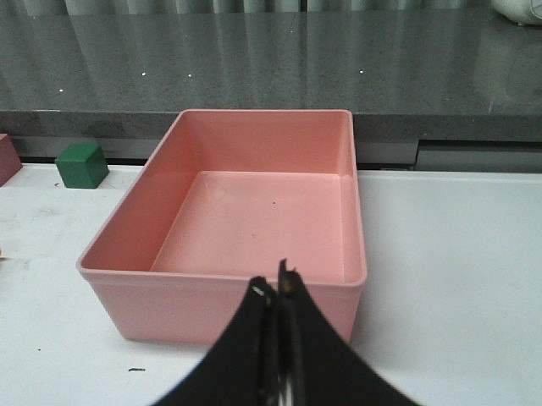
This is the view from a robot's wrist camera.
Looking at this photo, is point 56,132 or point 334,324 farther from where the picture was taken?
Answer: point 56,132
farther from camera: point 525,337 than point 349,300? Write 1 for yes and 0 for no.
Answer: 1
Quick check: how far is point 190,118 from point 525,337? In centimeters, please.
Answer: ~47.8 cm
For point 113,145 and point 468,343, whose distance to the camera is larger?
Answer: Point 113,145 is further.
is the camera less than 30 cm away from point 190,118
Write 1 for yes and 0 for no.
Answer: 0
How far apart are point 56,132 and point 349,300 in real space, point to point? In centimeters, please.
Answer: Roughly 54.8 cm.
